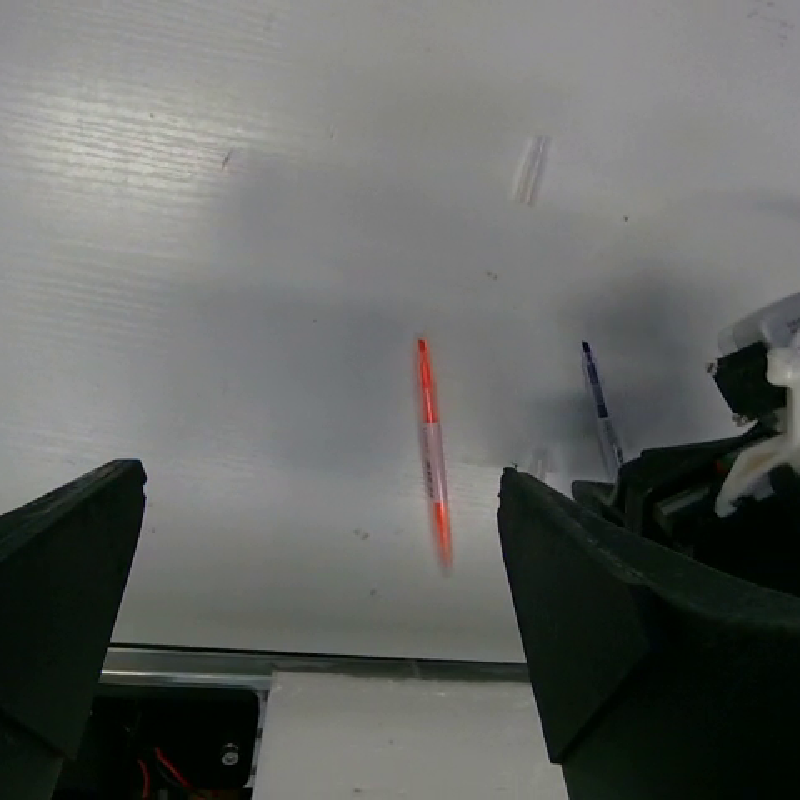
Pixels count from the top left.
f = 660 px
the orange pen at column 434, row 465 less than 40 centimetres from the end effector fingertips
yes

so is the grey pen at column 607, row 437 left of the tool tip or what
no

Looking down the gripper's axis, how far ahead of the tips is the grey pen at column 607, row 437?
14.6 centimetres

